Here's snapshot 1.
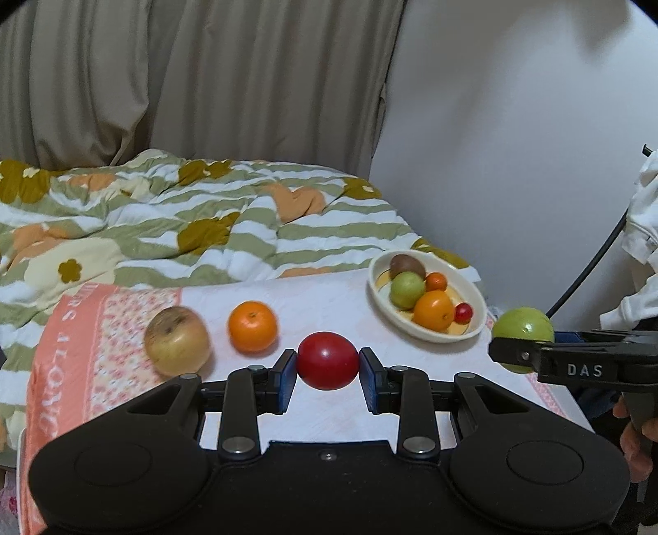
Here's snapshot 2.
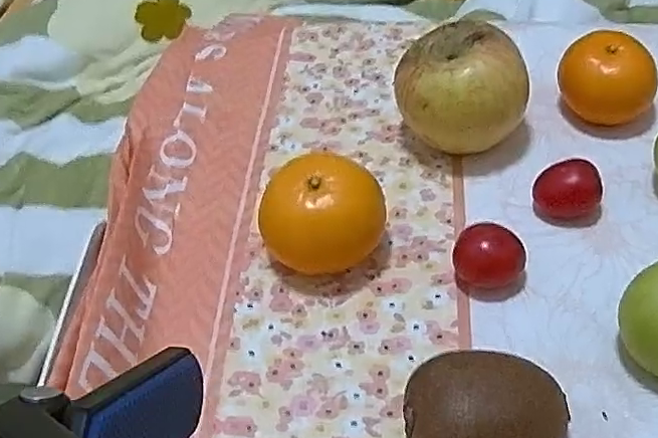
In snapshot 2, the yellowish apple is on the right.
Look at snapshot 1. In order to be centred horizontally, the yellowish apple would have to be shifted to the right.
